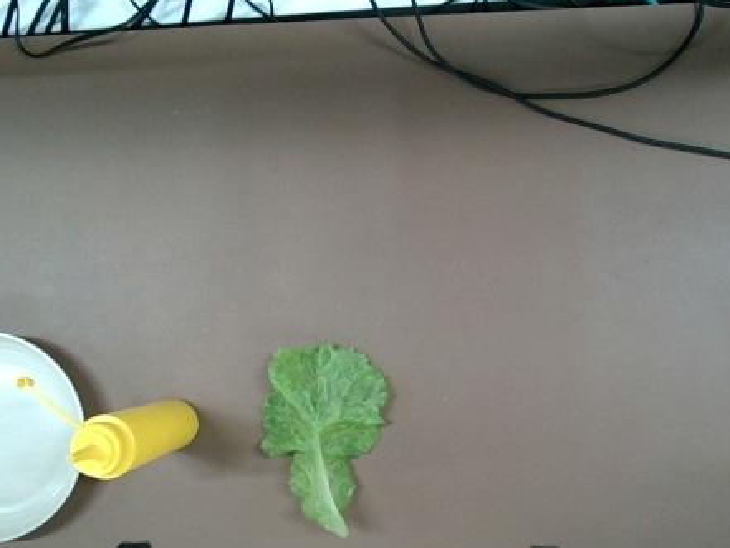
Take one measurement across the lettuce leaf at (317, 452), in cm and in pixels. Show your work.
True size ≈ 15.5 cm
Edge pixels: (307, 516), (334, 346)
Size in the image = √((334 − 307)² + (516 − 346)²) = 172 px
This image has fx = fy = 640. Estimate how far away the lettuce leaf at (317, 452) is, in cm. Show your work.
Depth = focal length × true size ÷ size in the image = 640 × 15.5 ÷ 172 = 57.7 cm
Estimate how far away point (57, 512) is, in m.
0.613
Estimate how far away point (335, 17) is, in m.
0.607
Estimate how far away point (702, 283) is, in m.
0.577
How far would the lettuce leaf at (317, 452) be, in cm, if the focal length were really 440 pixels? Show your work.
Depth = focal length × true size ÷ size in the image = 440 × 15.5 ÷ 172 = 39.7 cm
